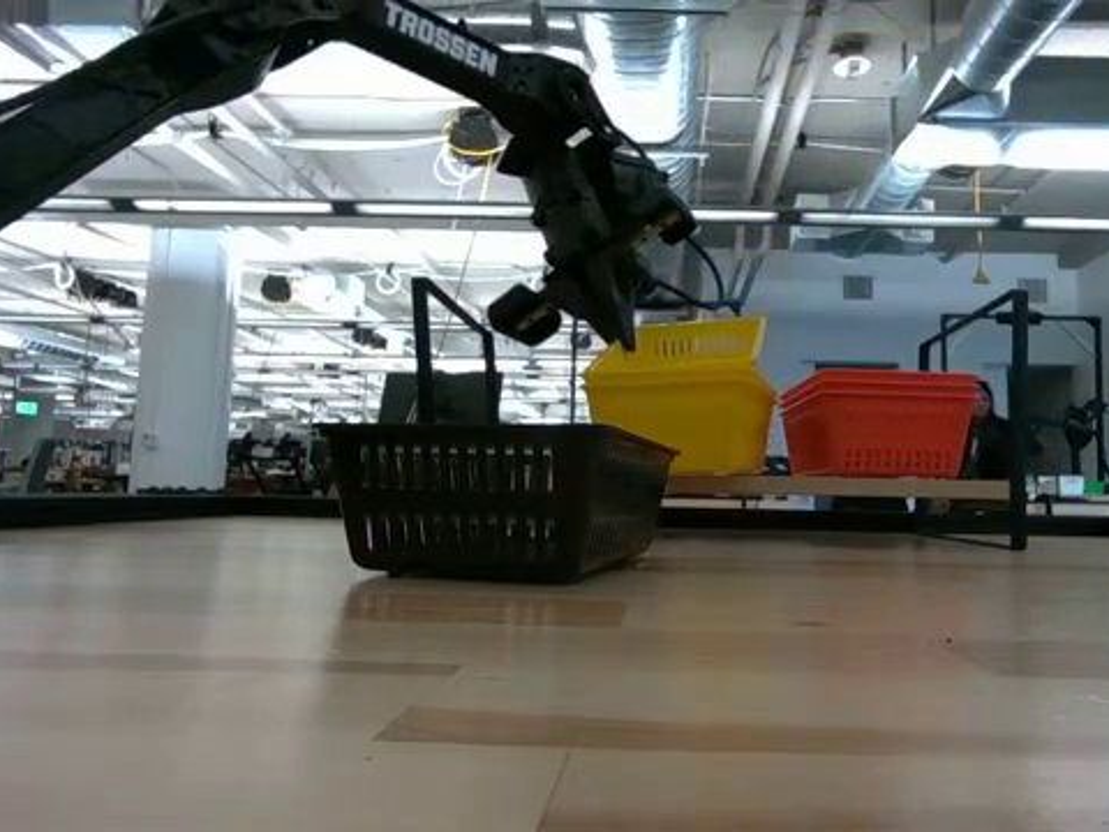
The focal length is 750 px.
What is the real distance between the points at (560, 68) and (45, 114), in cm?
36.0
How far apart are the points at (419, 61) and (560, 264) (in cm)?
18.8
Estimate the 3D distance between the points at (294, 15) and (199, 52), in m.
0.066
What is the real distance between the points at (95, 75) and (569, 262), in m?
0.325
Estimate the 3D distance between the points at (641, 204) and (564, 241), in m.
0.073
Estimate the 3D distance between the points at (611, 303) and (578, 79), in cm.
21.0
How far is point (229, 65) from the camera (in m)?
0.480
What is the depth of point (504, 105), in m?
0.631
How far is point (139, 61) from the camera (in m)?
0.463
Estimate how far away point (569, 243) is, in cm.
60.3
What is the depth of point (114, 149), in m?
0.474
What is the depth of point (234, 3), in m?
0.477
